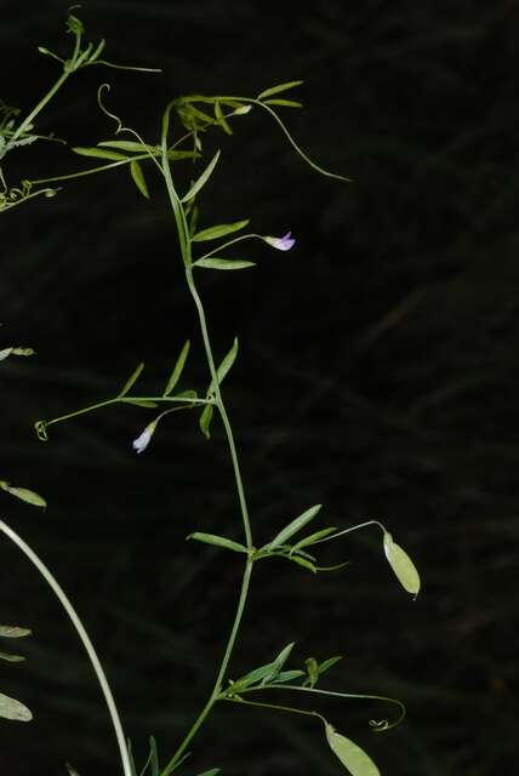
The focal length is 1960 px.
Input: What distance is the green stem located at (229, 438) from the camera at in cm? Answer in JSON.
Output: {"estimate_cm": 34.9}
